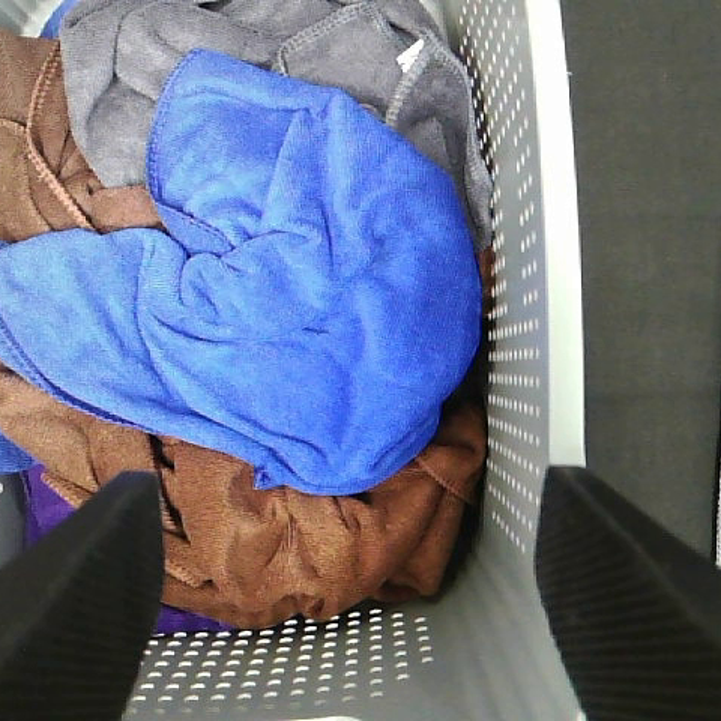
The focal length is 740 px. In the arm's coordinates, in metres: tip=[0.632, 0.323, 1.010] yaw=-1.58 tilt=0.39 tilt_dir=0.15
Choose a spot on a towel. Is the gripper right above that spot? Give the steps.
Towel: pixel (125, 45)
Where the gripper would land: (366, 406)
Offset right in the picture ≈ -0.109 m
Offset up in the picture ≈ 0.158 m
Picture right, in the arm's axes = (cos(yaw), sin(yaw)) = (cos(-1.58), sin(-1.58)) = (-0.009, -1.000)
Picture up, in the arm's axes = (-sin(yaw), cos(yaw)) = (1.000, -0.009)
Move = offset right × picture right + offset up × picture up = -0.109 × (-0.009, -1.000) + 0.158 × (1.000, -0.009) = (0.159, 0.108) m
Target = tip + move = (0.632, 0.323) + (0.159, 0.108) = (0.791, 0.431) m
Distance to move = √(0.159² + 0.108²) = 0.192 m
Lined up (within 0.02 m)? 0.192 ≥ 0.02, so no
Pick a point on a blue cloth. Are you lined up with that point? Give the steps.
Blue cloth: pixel (295, 334)
Where the gripper would land: (366, 406)
Offset right in the picture ≈ -0.033 m
Offset up in the picture ≈ 0.033 m
Picture right, in the arm's axes = (cos(yaw), sin(yaw)) = (cos(-1.58), sin(-1.58)) = (-0.009, -1.000)
Picture up, in the arm's axes = (-sin(yaw), cos(yaw)) = (1.000, -0.009)
Move = offset right × picture right + offset up × picture up = -0.033 × (-0.009, -1.000) + 0.033 × (1.000, -0.009) = (0.033, 0.033) m
Target = tip + move = (0.632, 0.323) + (0.033, 0.033) = (0.665, 0.356) m
Distance to move = √(0.033² + 0.033²) = 0.047 m
Lined up (within 0.02 m)? 0.047 ≥ 0.02, so no
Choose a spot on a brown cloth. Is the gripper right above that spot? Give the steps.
Brown cloth: pixel (257, 559)
Where the gripper would land: (366, 406)
Offset right in the picture ≈ -0.046 m
Offset up in the picture ≈ -0.067 m
Picture right, in the arm's axes = (cos(yaw), sin(yaw)) = (cos(-1.58), sin(-1.58)) = (-0.009, -1.000)
Picture up, in the arm's axes = (-sin(yaw), cos(yaw)) = (1.000, -0.009)
Move = offset right × picture right + offset up × picture up = -0.046 × (-0.009, -1.000) + (-0.067) × (1.000, -0.009) = (-0.067, 0.047) m
Target = tip + move = (0.632, 0.323) + (-0.067, 0.047) = (0.565, 0.370) m
Distance to move = √((-0.067)² + 0.047²) = 0.082 m
Lined up (within 0.02 m)? 0.082 ≥ 0.02, so no
